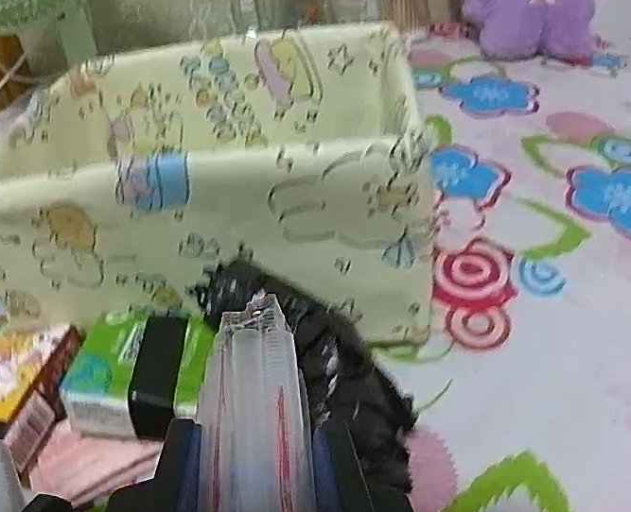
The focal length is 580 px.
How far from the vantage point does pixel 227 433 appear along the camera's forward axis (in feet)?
0.372

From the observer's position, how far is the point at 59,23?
0.535m

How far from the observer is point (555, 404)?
0.697 ft

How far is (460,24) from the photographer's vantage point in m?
0.627

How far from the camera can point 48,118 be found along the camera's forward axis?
28.5cm

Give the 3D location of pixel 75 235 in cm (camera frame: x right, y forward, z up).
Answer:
(-9.3, 21.3, 0.9)

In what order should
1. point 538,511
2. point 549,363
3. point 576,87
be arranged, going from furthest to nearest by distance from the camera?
1. point 576,87
2. point 549,363
3. point 538,511

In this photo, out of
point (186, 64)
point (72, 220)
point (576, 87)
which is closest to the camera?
point (72, 220)

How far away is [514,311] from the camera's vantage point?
0.256 meters

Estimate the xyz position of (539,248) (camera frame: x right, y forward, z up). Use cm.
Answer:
(11.7, 29.0, 0.5)

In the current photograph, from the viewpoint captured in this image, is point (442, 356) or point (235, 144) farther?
point (235, 144)

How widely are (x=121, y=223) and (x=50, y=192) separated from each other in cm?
3.0

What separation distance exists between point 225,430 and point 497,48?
1.654 feet

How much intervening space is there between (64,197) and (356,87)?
183 mm

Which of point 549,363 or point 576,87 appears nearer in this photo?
point 549,363

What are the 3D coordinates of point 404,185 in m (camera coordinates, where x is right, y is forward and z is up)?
(0.030, 0.195, 0.024)

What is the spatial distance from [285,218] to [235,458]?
0.113 metres

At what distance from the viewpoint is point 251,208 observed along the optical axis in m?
0.204

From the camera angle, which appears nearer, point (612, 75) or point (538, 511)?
point (538, 511)

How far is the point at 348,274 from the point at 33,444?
0.143m

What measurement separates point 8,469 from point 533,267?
0.803 ft

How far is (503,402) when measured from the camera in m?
0.217

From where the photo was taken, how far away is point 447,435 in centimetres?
20.8
